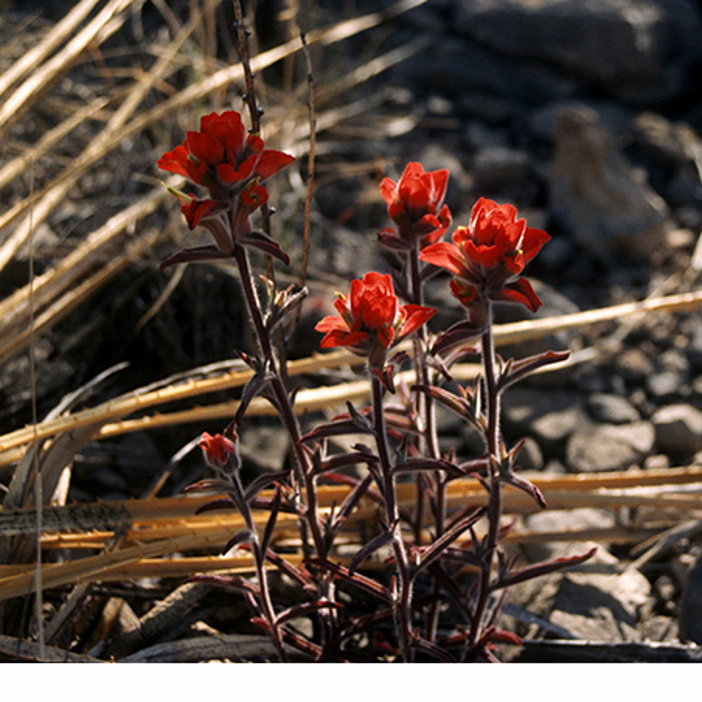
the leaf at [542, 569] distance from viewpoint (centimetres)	47.5
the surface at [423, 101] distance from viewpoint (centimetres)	99.6
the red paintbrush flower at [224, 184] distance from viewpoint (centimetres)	40.4
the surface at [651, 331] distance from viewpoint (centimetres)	79.2
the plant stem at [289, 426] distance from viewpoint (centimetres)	44.6
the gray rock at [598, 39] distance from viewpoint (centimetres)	100.6
